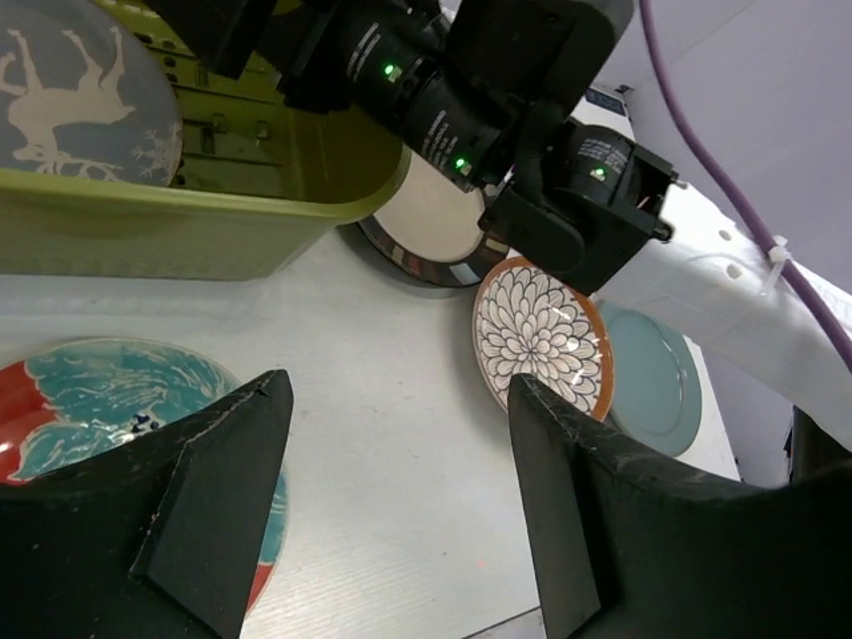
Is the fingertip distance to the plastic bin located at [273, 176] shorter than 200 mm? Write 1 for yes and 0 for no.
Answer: 0
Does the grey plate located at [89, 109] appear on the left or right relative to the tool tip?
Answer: Left.
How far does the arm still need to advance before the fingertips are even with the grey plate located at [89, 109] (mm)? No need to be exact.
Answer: 260 mm.
